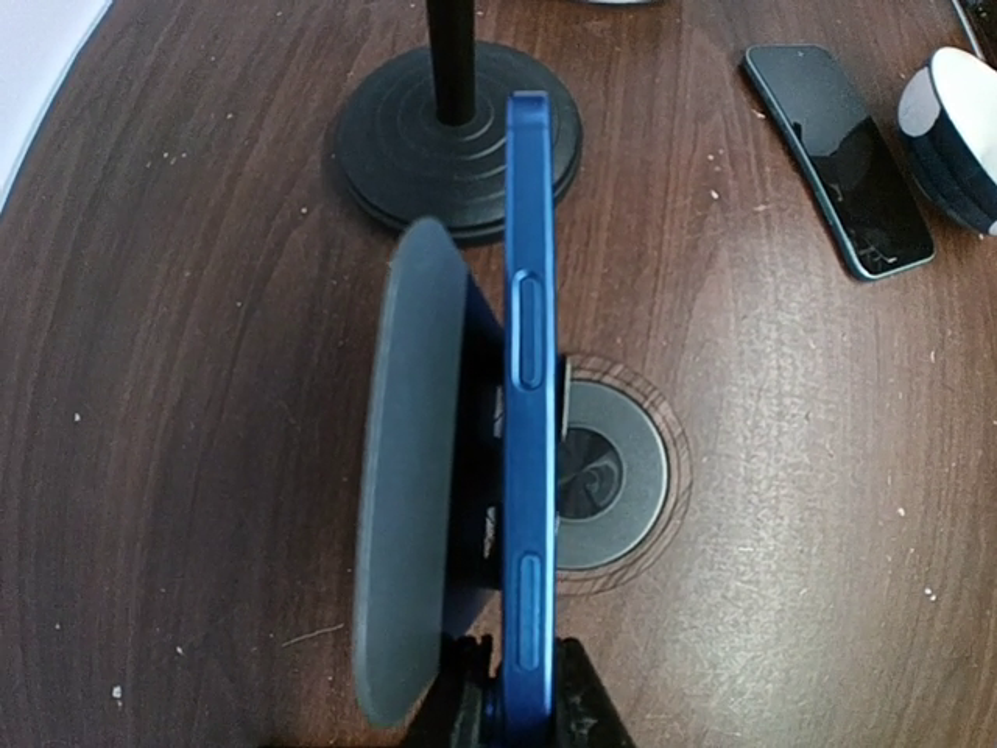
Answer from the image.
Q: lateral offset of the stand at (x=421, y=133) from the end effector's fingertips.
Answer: 4.2 cm left
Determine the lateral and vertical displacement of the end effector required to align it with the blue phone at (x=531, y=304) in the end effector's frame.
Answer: 0.2 cm right and 6.6 cm up
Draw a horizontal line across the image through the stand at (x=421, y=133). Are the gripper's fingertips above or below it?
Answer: below
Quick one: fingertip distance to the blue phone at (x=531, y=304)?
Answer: 6.7 cm
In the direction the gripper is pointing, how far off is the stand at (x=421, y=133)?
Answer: 16.9 cm
